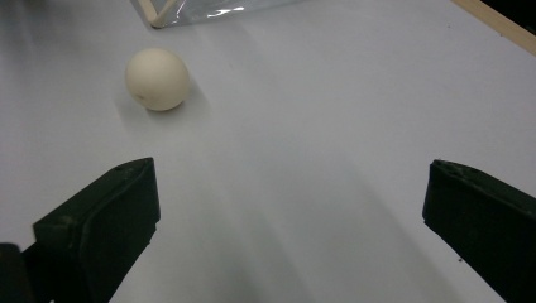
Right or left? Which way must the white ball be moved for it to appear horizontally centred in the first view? right
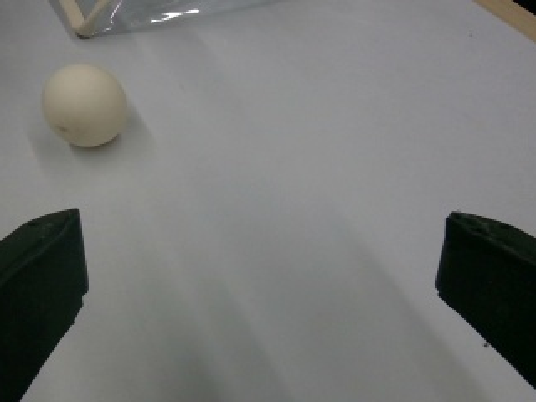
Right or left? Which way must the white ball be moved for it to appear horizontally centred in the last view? right
